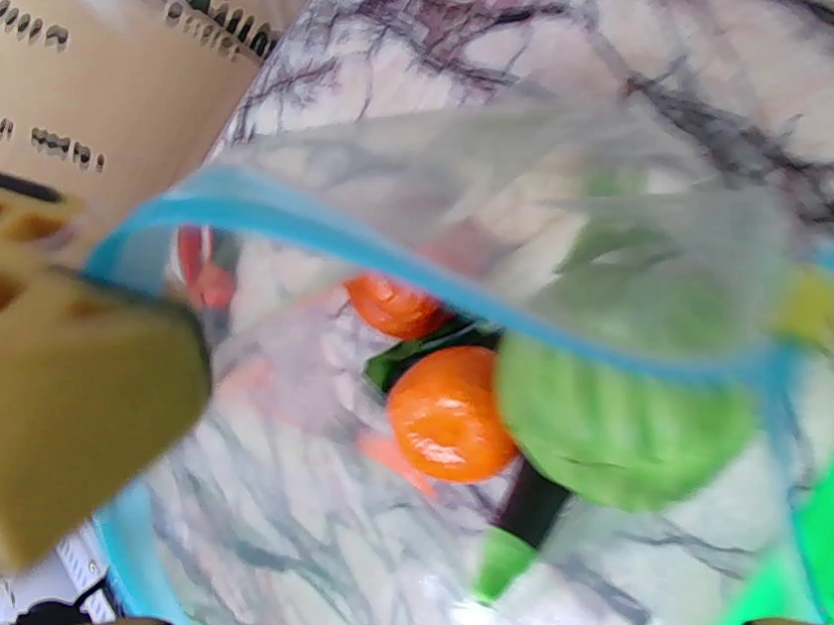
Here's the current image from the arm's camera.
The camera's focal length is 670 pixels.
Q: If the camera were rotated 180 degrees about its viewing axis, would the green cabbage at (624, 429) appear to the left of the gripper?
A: yes
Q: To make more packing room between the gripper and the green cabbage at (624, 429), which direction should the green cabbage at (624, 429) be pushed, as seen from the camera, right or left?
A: right
